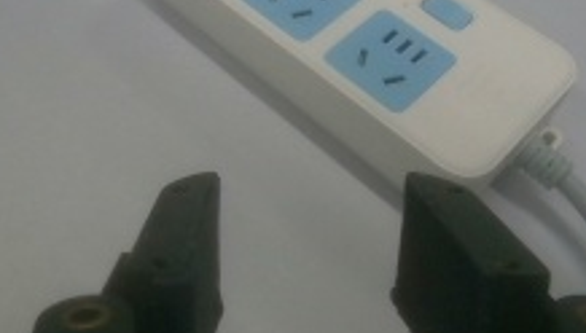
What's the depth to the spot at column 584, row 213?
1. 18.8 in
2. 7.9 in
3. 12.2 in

2.

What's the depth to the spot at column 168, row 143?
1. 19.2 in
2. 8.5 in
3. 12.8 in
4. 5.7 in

2.

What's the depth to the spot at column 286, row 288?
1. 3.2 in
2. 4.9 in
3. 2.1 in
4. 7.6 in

4.

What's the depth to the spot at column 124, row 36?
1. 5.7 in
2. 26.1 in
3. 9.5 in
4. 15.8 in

3.

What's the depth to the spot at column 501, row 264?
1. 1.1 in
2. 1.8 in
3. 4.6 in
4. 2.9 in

4.

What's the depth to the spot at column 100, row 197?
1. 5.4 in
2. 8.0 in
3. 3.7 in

2.

